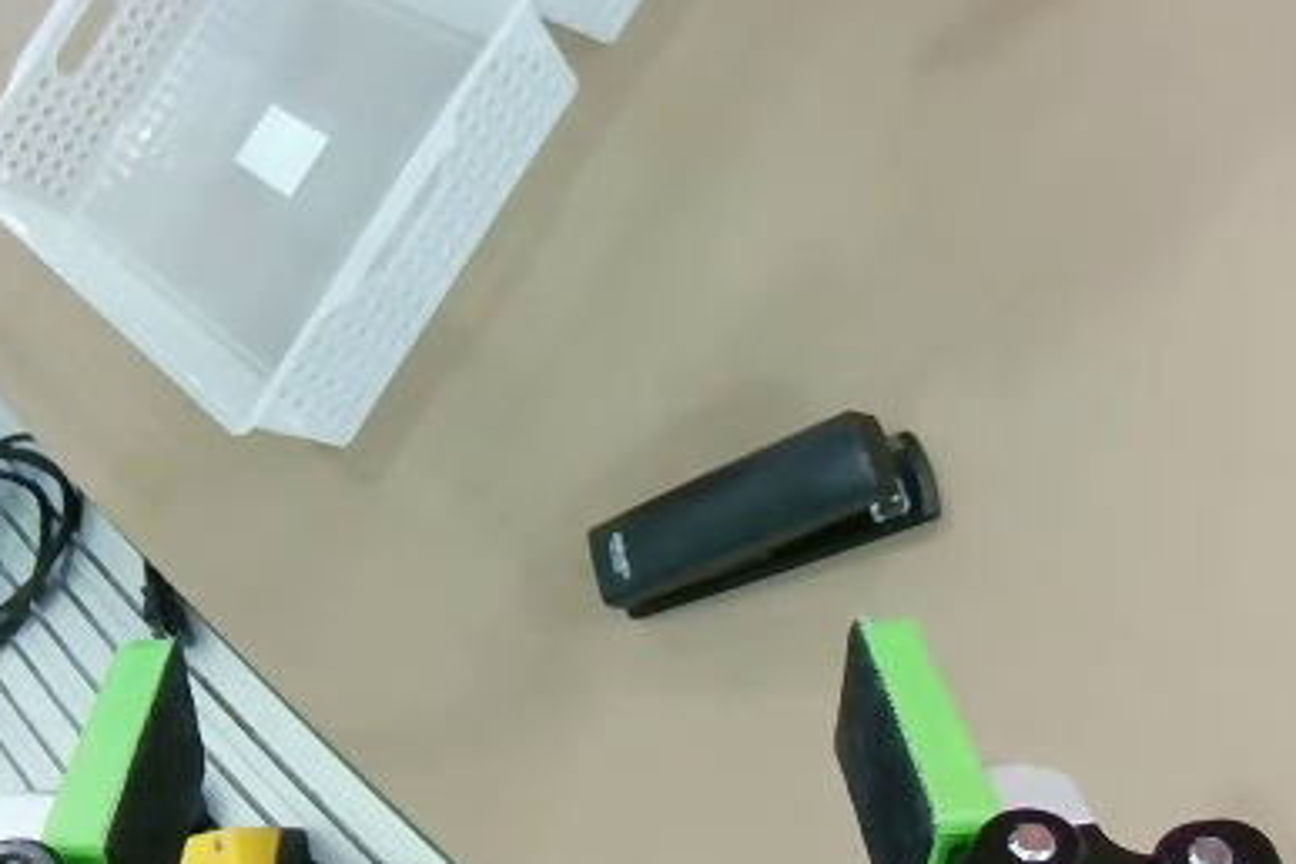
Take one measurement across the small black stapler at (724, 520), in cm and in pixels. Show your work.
Physical size: about 12.0 cm
Edges: (594, 564), (921, 455)
Apparent size = sqrt((921 - 594)^2 + (564 - 455)^2) = 345 px
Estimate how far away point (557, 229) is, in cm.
51.4
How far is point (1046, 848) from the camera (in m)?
0.090
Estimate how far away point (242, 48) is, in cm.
64.7
